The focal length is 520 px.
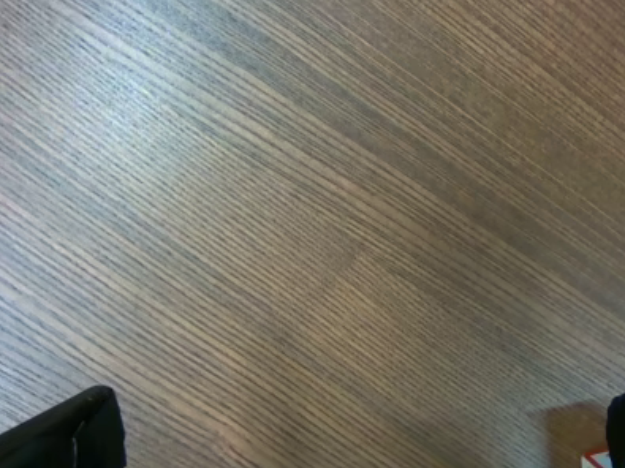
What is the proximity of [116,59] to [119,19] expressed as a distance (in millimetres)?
14

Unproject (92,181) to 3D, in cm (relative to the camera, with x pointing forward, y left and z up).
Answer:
(20.0, 8.0, 2.0)

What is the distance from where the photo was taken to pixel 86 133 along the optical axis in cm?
19.9

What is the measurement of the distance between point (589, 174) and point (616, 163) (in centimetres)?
1.3

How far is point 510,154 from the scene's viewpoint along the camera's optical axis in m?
0.203

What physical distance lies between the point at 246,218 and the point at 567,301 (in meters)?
0.138

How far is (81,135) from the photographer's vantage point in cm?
19.9

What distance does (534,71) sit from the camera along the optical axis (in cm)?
20.0

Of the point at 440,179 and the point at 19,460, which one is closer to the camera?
the point at 19,460

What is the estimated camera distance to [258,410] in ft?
0.682

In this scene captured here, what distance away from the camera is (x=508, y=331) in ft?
0.682

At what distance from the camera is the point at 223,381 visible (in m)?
0.207

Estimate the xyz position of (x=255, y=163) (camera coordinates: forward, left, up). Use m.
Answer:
(0.201, 0.021, 0.027)

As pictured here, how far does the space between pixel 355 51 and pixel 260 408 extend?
14.5 centimetres

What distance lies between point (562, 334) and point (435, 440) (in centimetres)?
7.0

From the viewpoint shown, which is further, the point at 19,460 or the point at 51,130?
the point at 51,130

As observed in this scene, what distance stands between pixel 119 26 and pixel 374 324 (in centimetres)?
14.8

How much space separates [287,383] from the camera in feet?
0.680

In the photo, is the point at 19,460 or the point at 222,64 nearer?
the point at 19,460

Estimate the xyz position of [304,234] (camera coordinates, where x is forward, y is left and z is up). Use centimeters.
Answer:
(20.3, 0.2, 0.0)

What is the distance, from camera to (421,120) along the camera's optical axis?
201 mm
